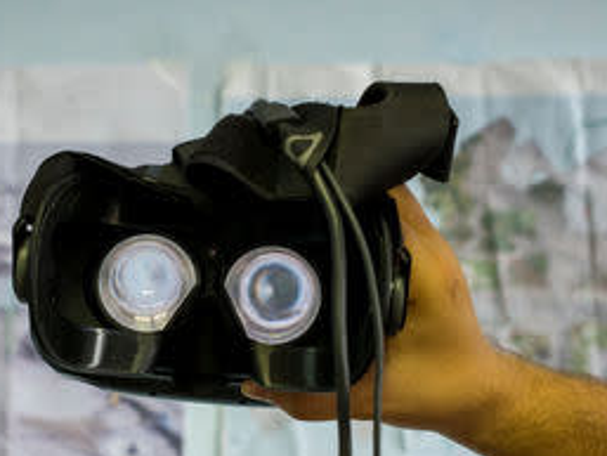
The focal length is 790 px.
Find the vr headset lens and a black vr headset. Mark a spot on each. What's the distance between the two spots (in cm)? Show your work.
Vr headset lens: pixel (145, 282), depth ≈ 39.3 cm
Black vr headset: pixel (227, 249), depth ≈ 38.5 cm
Difference in the image plane ≈ 4.4 cm
Depth difference = 39.3 - 38.5 = 0.8 cm
Distance = √(difference in the image plane² + depth difference²) = √(4.4² + 0.8²) = 4.5 cm
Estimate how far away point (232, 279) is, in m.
0.38
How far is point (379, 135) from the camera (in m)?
0.34
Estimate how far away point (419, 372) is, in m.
0.42
